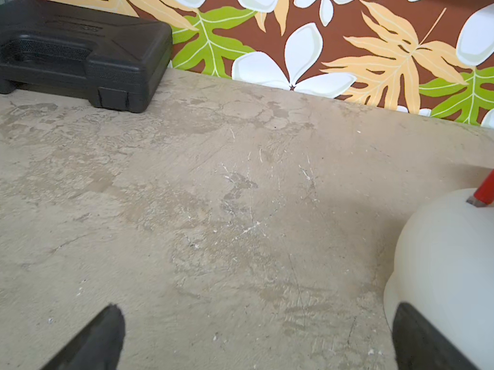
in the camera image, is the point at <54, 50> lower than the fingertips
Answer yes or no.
No
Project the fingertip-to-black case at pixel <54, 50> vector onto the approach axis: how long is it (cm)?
Around 32.9 centimeters
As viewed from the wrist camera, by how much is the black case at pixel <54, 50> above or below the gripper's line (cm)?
0.7 centimeters up
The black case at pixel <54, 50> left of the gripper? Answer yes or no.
Yes
